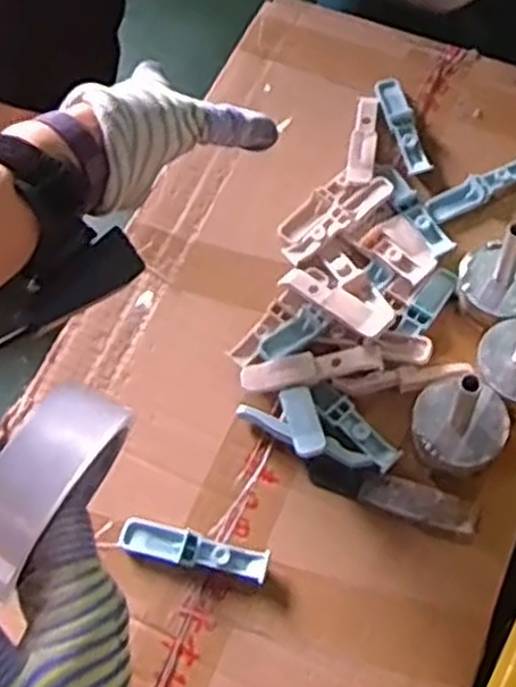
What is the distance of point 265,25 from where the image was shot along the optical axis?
0.701 metres

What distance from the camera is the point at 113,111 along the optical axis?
43.9 centimetres

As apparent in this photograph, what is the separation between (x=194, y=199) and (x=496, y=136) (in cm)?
24.8

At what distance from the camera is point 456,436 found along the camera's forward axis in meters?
0.525

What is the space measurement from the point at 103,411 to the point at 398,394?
0.884ft

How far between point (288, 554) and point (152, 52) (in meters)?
0.773

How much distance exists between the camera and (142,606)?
1.801ft

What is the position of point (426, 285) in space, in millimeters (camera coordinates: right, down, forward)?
(125, -43, 606)

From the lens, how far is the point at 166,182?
653mm

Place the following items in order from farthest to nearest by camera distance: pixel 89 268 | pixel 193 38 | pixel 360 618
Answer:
1. pixel 193 38
2. pixel 360 618
3. pixel 89 268

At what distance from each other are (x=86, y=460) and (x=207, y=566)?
0.726ft

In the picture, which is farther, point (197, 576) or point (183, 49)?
point (183, 49)

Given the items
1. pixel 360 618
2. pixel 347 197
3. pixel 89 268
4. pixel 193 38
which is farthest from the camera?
pixel 193 38

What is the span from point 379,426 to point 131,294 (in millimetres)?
209

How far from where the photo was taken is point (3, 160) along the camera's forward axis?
16.18 inches

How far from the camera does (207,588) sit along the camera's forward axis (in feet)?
1.806

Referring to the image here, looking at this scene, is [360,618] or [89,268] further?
[360,618]

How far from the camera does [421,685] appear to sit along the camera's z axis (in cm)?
51.2

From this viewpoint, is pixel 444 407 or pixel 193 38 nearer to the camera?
pixel 444 407

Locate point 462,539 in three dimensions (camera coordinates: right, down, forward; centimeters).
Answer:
(13.2, 12.7, 53.9)

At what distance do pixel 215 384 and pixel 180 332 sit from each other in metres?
0.049

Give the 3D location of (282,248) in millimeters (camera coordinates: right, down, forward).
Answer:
(19, -73, 628)

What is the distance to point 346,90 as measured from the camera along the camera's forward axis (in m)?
0.673
